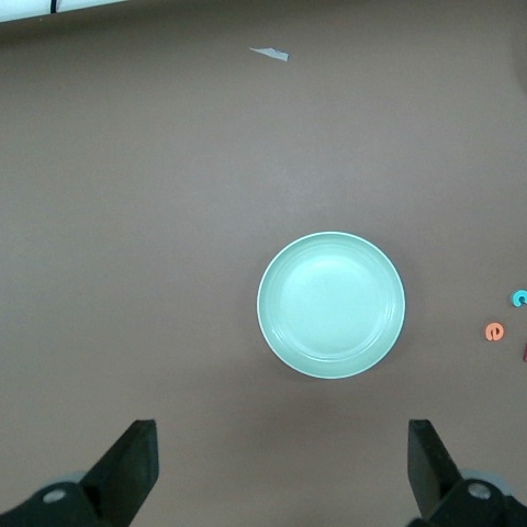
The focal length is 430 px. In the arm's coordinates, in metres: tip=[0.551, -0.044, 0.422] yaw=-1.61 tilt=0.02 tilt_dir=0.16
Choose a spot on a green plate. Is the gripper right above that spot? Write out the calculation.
Green plate: pixel (331, 302)
Spot straight below the gripper: (305, 294)
Error right in the image ≈ 0.034 m
Error up in the image ≈ -0.012 m
Image right, in the arm's axes = (cos(yaw), sin(yaw)) = (cos(-1.61), sin(-1.61)) = (-0.039, -0.999)
Image up, in the arm's axes = (-sin(yaw), cos(yaw)) = (0.999, -0.039)
Move = error right · image right + error up · image up = 0.034 · (-0.039, -0.999) + (-0.012) · (0.999, -0.039) = (-0.013, -0.033) m
Goal = tip + move = (0.551, -0.044) + (-0.013, -0.033) = (0.538, -0.077) m
Distance to move = √((-0.013)² + (-0.033)²) = 0.035 m
Lined up (within 0.02 m)? 0.035 ≥ 0.02, so no
